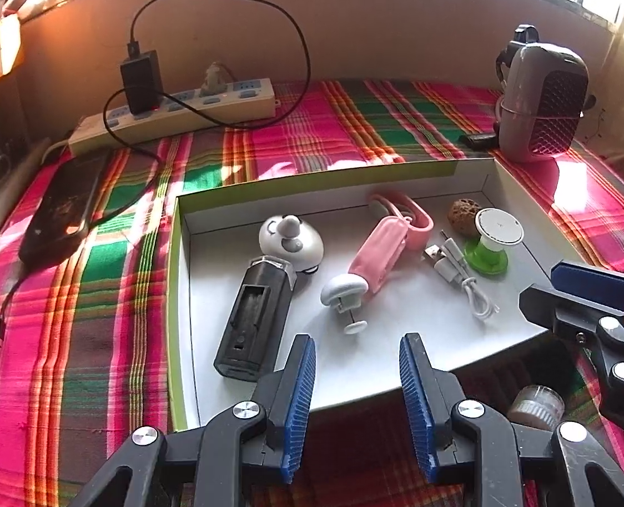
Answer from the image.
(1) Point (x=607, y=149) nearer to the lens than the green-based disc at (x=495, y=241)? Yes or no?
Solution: No.
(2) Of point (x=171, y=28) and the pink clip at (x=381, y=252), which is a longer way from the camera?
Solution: Seen from the camera, of point (x=171, y=28) and the pink clip at (x=381, y=252) the further one is point (x=171, y=28).
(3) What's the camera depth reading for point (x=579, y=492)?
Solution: The depth of point (x=579, y=492) is 0.039 meters.
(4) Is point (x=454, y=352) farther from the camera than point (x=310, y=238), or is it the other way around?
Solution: When point (x=454, y=352) and point (x=310, y=238) are compared by camera distance, the farther is point (x=310, y=238).
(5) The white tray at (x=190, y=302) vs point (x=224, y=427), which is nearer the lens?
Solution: Between the white tray at (x=190, y=302) and point (x=224, y=427), the one more in the foreground is point (x=224, y=427).
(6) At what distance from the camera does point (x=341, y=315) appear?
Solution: Point (x=341, y=315) appears at a camera distance of 0.188 meters.
